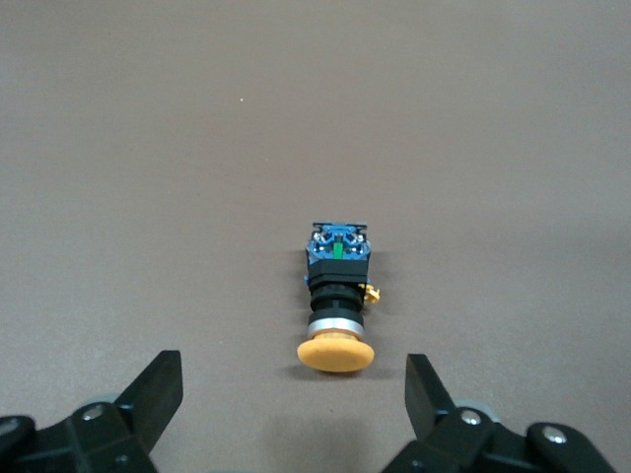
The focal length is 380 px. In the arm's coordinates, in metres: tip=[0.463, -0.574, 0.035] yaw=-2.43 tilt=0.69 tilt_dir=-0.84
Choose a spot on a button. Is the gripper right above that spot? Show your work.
Button: at (337, 296)
Where the gripper would land: (301, 405)
Offset right in the image ≈ 0.021 m
Offset up in the image ≈ 0.048 m
Image right, in the arm's axes = (cos(yaw), sin(yaw)) = (cos(-2.43), sin(-2.43)) = (-0.757, -0.653)
Image up, in the arm's axes = (-sin(yaw), cos(yaw)) = (0.653, -0.757)
Move = offset right · image right + offset up · image up = 0.021 · (-0.757, -0.653) + 0.048 · (0.653, -0.757) = (0.015, -0.050) m
Target = tip + move = (0.463, -0.574) + (0.015, -0.050) = (0.478, -0.624) m
Distance to move = √(0.015² + (-0.050)²) = 0.052 m
Lined up (within 0.02 m)? 0.052 ≥ 0.02, so no
